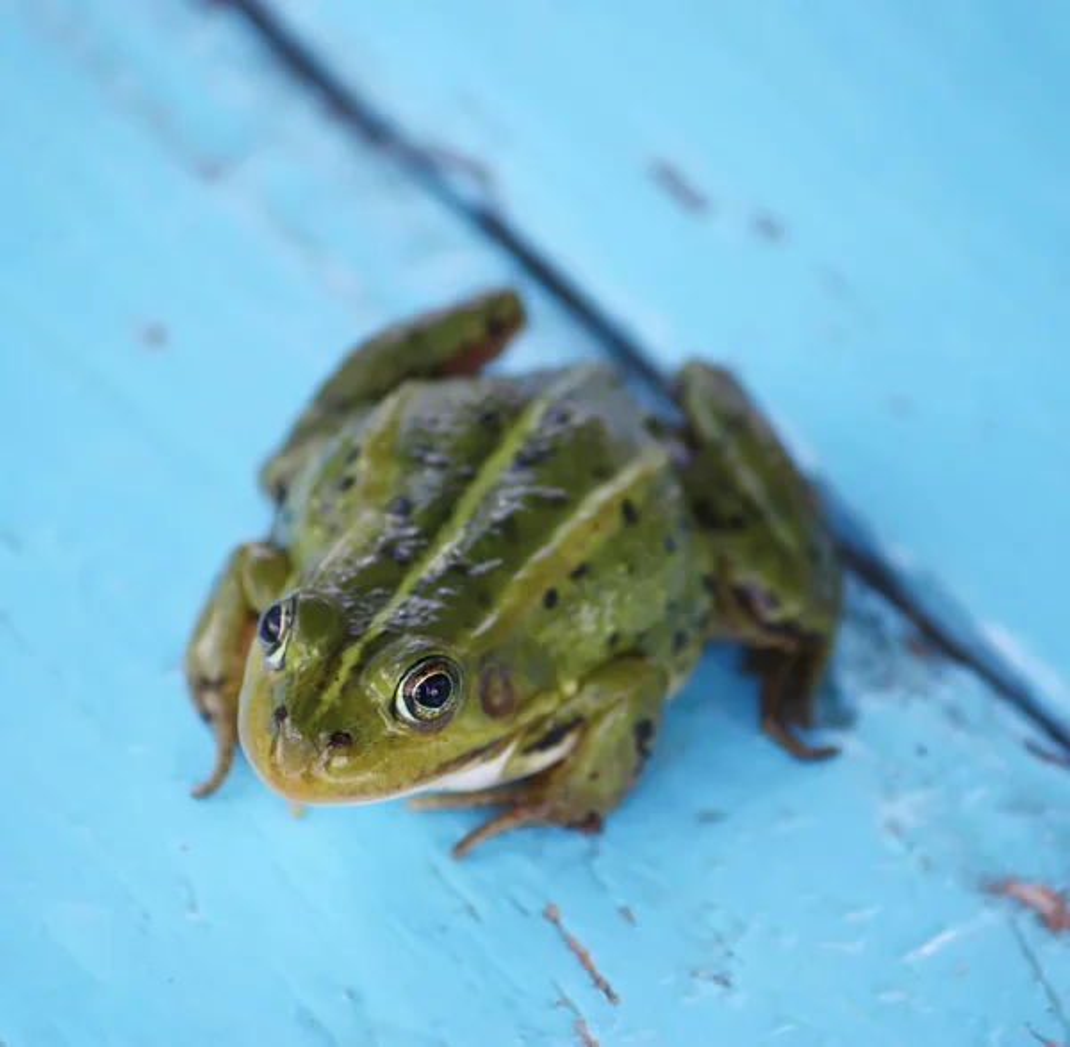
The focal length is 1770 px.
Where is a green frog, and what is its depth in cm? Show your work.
Position in the image: (507, 578)
Edges: (186, 659), (817, 514)
Apparent size = sqrt((817 - 186)^2 + (659 - 514)^2) = 647 px
Actual size ≈ 5.8 cm
Distance from the camera = focal length * actual size / apparent size = 1770 * 5.8 / 647 = 15.9 cm
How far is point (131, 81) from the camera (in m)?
0.215
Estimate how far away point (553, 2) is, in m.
0.225
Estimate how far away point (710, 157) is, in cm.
21.6
